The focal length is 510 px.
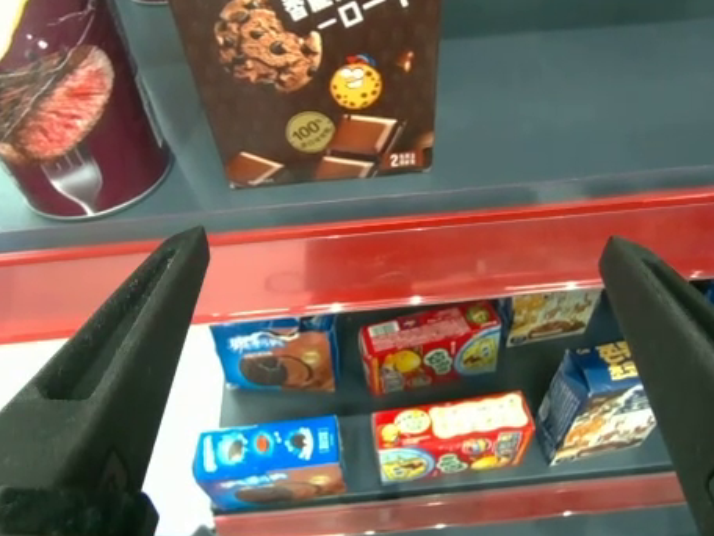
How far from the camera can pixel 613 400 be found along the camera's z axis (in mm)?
421

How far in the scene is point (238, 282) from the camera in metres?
0.212

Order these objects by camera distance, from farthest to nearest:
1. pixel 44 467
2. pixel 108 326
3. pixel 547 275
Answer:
pixel 547 275, pixel 108 326, pixel 44 467

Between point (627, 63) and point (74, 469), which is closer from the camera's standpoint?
point (74, 469)

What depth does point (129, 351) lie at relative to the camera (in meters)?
0.087

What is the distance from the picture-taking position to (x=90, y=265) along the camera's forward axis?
206mm

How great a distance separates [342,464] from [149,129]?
0.349 metres

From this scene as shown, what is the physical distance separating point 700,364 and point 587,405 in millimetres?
372

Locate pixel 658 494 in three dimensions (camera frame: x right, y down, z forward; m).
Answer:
(0.303, 0.228, 0.502)

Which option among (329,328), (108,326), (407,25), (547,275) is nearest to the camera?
(108,326)

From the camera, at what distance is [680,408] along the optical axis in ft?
0.304

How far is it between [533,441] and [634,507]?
117mm

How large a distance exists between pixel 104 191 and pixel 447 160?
0.142 meters

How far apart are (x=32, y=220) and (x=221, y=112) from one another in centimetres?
9.5

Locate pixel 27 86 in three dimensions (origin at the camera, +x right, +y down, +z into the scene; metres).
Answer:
(-0.113, -0.062, 0.176)

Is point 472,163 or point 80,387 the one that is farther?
point 472,163

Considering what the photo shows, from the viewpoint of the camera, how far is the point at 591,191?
8.11 inches

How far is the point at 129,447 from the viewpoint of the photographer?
0.277 feet

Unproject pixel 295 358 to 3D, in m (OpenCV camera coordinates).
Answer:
(-0.066, 0.097, 0.548)

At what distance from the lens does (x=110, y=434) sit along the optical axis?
7.8cm

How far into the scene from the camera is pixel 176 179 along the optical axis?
22.7 cm

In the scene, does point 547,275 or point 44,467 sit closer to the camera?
point 44,467

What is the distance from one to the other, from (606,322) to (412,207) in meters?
0.486
